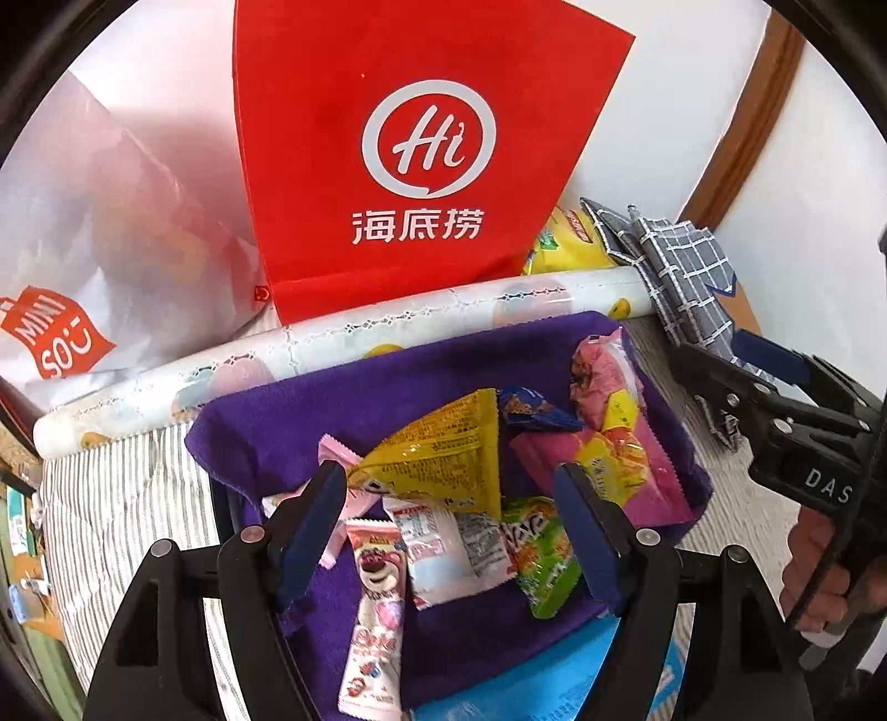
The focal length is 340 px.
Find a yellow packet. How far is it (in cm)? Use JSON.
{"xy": [442, 459], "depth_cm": 16.4}
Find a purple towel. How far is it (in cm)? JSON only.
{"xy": [254, 439], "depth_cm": 19.7}
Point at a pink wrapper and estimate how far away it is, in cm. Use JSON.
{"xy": [358, 502], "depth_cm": 18.8}
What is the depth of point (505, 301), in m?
0.259
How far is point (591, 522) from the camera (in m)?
0.076
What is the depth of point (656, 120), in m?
0.305
